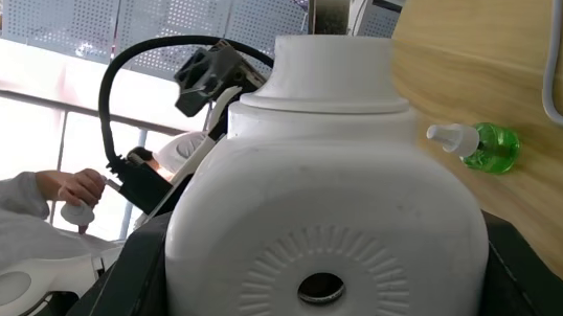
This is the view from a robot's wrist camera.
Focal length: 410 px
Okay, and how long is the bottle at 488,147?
8.5 centimetres.

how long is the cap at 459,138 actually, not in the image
3.9 centimetres.

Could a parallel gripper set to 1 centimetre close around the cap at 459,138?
No.

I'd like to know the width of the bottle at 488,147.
3.7 centimetres.

